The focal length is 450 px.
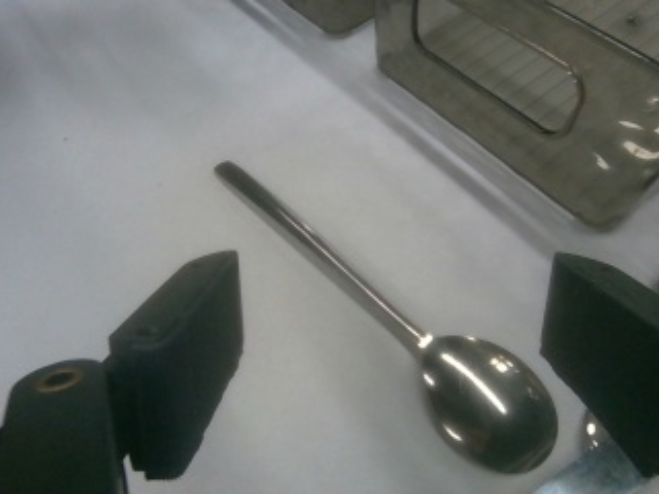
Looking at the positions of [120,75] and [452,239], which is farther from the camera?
[120,75]

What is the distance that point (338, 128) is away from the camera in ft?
0.75

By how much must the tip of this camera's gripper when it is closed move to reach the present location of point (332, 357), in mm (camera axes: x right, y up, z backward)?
(-13, -35, -58)

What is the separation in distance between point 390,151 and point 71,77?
19.8 centimetres

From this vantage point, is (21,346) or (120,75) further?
(120,75)

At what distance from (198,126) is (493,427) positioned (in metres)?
0.20

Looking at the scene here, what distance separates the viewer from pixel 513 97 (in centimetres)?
22.2

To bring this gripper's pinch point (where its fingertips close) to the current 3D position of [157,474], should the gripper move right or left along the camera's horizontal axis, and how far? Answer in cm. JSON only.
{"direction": "left", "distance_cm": 4.2}

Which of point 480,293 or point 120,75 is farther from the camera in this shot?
point 120,75

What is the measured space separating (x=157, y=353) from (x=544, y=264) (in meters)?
0.16

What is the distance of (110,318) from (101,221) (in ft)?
0.17

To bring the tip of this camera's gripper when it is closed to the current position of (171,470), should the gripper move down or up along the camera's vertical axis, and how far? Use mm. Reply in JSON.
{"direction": "down", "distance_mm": 29}

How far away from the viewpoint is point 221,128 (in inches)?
9.34

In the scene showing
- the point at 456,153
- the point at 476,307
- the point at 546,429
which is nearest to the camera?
the point at 546,429

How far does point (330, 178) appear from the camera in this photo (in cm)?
21.3

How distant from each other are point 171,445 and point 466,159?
0.592 feet

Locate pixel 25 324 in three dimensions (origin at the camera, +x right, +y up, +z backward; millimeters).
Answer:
(-126, -32, -192)

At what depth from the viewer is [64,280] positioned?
0.20 meters

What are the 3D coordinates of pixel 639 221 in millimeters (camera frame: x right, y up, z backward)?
(132, 11, -183)

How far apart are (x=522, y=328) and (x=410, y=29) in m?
0.14

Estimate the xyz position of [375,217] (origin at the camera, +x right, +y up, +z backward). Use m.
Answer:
(0.021, 0.013, -0.199)

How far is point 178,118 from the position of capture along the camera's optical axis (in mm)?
245

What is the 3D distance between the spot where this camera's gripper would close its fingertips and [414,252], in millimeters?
79

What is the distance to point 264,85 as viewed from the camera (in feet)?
0.82

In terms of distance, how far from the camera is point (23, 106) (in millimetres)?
263

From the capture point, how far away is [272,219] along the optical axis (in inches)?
8.03

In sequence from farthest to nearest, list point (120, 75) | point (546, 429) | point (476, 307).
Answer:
point (120, 75) > point (476, 307) > point (546, 429)
